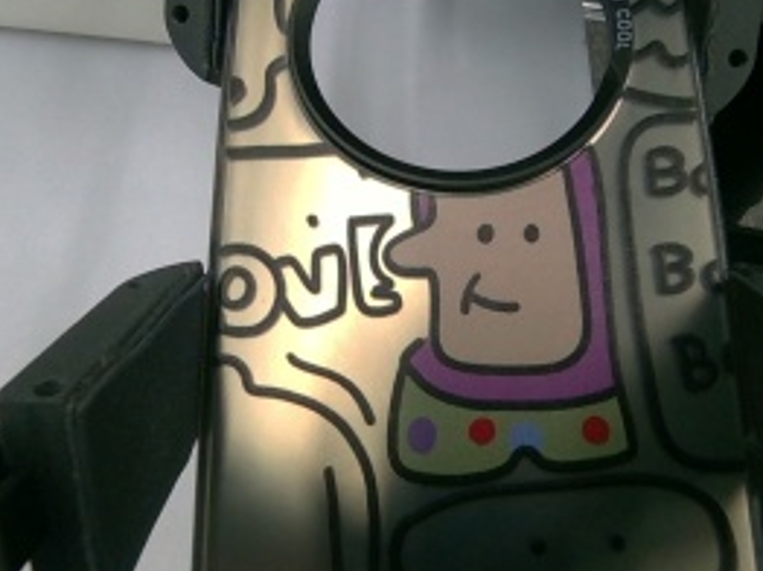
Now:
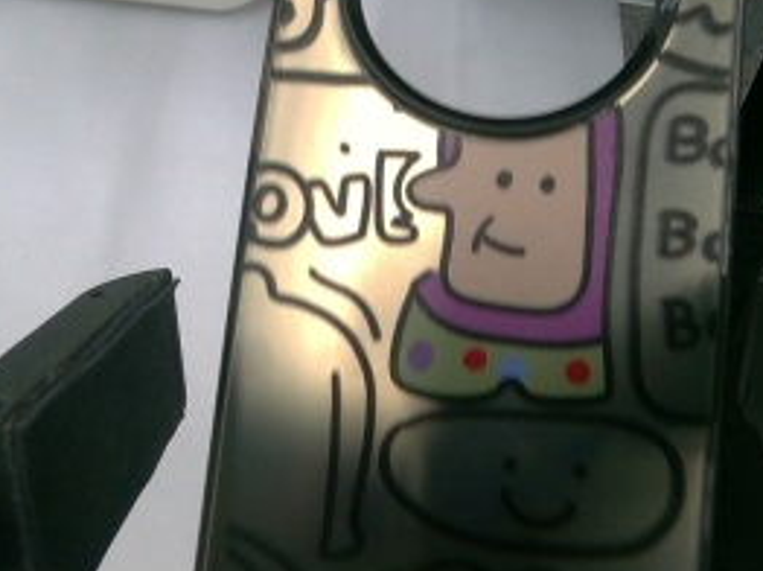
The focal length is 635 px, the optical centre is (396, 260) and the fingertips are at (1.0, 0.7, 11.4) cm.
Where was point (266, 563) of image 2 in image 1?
out of view
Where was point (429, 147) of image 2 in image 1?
[402, 209]
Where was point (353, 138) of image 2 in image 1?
[320, 209]
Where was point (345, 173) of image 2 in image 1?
[315, 246]
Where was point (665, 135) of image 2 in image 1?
[642, 170]
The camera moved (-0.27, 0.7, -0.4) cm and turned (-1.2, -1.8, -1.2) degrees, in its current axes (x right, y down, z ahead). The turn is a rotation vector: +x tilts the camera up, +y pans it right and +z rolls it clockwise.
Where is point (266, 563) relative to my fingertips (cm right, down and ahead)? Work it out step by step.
Same point in image 1: out of view, so can't triangulate
Depth ≈ 8.8 cm
Right of the camera = (x - centre x) × depth / focal length = (266 - 396) × 8.8 / 635 = -1.8 cm
Down from the camera = (y - centre y) × depth / focal length = (563 - 260) × 8.8 / 635 = 4.2 cm
Offset = (right, down, depth) - fingertips = (-1.8, 4.2, 8.8) - (1.0, 0.7, 11.4) = (-2.8, 3.5, -2.6) cm
Between the fingers? no
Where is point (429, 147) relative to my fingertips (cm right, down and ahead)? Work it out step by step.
Same point in image 1: (402, 209)
Lens distortion: small
Without the rotation = (402, 209) rotated by (1.2, 1.8, 1.2) degrees = (423, 196)
Parallax in y = 196 - 147 = 49 px
Pixels from centre = 196 - 260 = -64 px
Depth = (focal length × move down - pixels from centre × move ahead) / parallax = (635 × 0.7 - (-64) × (-0.4)) / 49 = (444.5 - 25.6) / 49 = 418.9 / 49 = 8.5 cm
Right of the camera = (x - centre x) × depth / focal length = (429 - 396) × 8.5 / 635 = 0.4 cm
Down from the camera = (y - centre y) × depth / focal length = (147 - 260) × 8.5 / 635 = -1.5 cm
Offset = (right, down, depth) - fingertips = (0.4, -1.5, 8.5) - (1.0, 0.7, 11.4) = (-0.6, -2.2, -2.9) cm
Between the fingers? no
